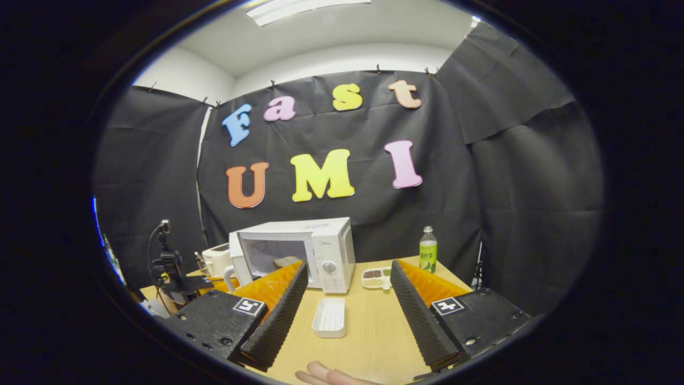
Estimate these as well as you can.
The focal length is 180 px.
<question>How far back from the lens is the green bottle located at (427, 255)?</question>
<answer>0.504 m</answer>
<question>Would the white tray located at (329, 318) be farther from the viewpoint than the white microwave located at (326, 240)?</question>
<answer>no</answer>
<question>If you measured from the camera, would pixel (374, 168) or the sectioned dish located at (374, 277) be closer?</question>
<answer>the sectioned dish located at (374, 277)</answer>
